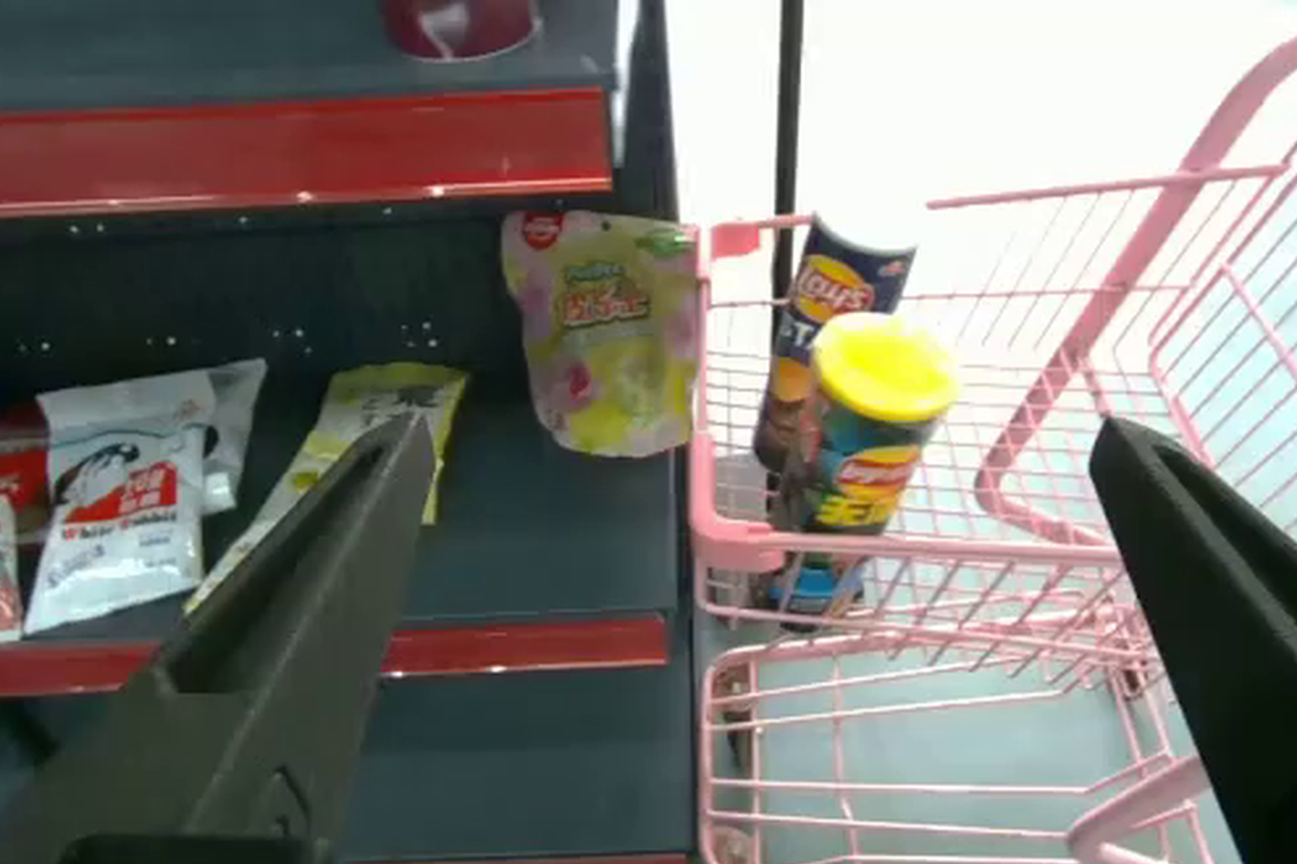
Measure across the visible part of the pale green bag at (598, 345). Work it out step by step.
Physical size ≈ 20.2 cm
Edges: (598, 214), (598, 455)
Apparent size = 455 - 214 = 241 px
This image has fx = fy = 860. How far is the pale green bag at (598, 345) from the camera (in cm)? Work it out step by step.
Depth = focal length × physical size / apparent size = 860 × 20.2 / 241 = 72.1 cm
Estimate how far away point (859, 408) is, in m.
0.387
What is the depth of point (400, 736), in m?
1.008
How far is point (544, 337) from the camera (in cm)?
73.0
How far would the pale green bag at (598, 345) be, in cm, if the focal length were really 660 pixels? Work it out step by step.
Depth = focal length × physical size / apparent size = 660 × 20.2 / 241 = 55.3 cm
